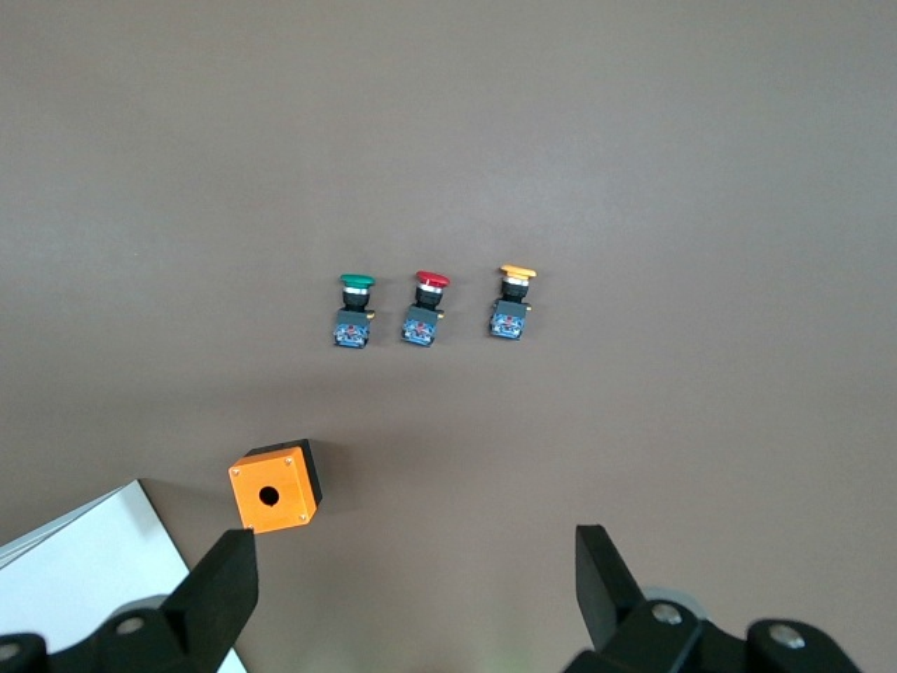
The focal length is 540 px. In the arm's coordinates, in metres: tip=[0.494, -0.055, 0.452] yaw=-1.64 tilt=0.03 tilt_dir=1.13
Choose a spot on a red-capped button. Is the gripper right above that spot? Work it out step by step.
Red-capped button: pixel (430, 279)
Spot straight below the gripper: (451, 349)
Offset right in the picture ≈ -0.021 m
Offset up in the picture ≈ 0.080 m
Picture right, in the arm's axes = (cos(yaw), sin(yaw)) = (cos(-1.64), sin(-1.64)) = (-0.069, -0.998)
Picture up, in the arm's axes = (-sin(yaw), cos(yaw)) = (0.998, -0.069)
Move = offset right × picture right + offset up × picture up = -0.021 × (-0.069, -0.998) + 0.080 × (0.998, -0.069) = (0.081, 0.015) m
Goal = tip + move = (0.494, -0.055) + (0.081, 0.015) = (0.575, -0.040) m
Length of the move = √(0.081² + 0.015²) = 0.082 m
Lined up (within 0.02 m)? 0.082 ≥ 0.02, so no
